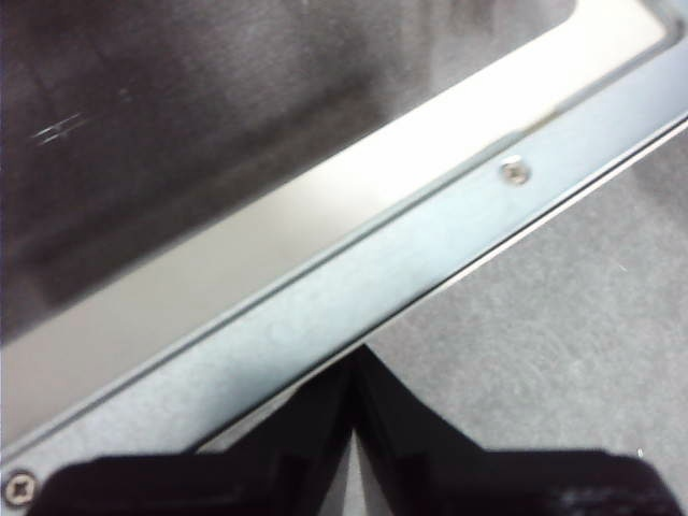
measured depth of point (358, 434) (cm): 11.1
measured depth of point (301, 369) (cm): 10.9
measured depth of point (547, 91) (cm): 13.5
